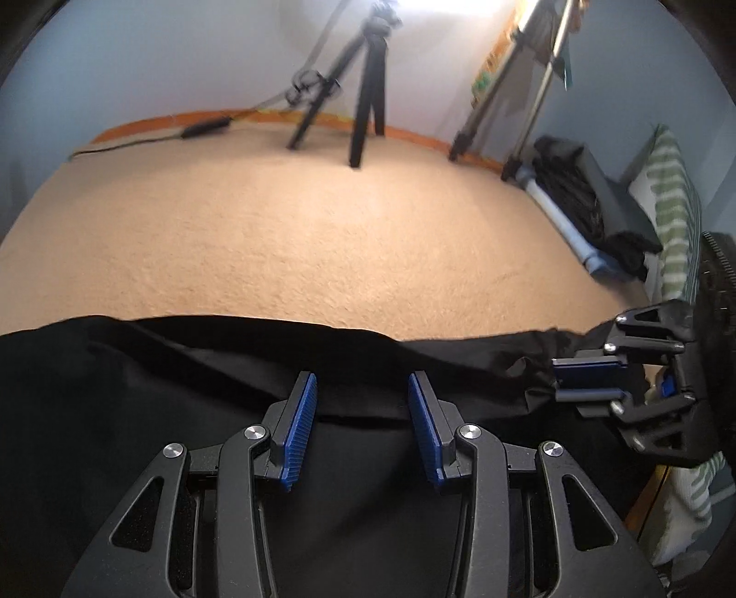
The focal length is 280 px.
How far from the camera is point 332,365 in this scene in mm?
134

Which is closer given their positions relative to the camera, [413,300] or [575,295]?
[413,300]

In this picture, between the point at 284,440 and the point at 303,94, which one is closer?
the point at 284,440

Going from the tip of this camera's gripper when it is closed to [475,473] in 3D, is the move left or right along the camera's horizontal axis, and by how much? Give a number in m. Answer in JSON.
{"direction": "right", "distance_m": 0.028}

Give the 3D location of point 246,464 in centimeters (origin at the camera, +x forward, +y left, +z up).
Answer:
(6.2, 3.1, -4.2)

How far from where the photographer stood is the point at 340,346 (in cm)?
13.5

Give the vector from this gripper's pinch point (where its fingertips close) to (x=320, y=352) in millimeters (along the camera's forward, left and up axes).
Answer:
(4, 20, 12)

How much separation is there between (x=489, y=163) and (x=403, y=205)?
33.5cm

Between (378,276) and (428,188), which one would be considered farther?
(428,188)

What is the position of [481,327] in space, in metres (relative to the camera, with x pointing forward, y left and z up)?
(0.192, -0.086, -0.016)

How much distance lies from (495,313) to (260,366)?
0.172 m

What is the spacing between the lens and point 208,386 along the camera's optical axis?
117 millimetres

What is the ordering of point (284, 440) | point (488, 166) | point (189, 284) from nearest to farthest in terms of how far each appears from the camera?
1. point (284, 440)
2. point (189, 284)
3. point (488, 166)

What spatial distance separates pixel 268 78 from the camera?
12.54 inches

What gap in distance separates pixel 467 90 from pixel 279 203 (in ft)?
1.337

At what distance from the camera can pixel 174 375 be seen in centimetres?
11.3

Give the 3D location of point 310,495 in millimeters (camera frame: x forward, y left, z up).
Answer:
(101, 22, -82)

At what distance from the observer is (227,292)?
0.157 meters

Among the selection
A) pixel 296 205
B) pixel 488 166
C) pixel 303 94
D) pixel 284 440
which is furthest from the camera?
pixel 488 166

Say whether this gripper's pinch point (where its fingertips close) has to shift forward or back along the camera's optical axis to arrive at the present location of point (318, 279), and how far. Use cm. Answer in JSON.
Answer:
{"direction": "forward", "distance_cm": 4.9}

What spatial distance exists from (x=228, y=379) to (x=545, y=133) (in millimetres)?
663

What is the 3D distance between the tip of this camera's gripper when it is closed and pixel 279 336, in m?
0.046

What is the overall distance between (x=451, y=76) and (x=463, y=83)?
0.025m

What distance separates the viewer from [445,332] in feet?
0.592

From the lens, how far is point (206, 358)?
12.3 cm

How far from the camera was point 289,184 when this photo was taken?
0.772ft

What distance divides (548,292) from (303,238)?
0.239m
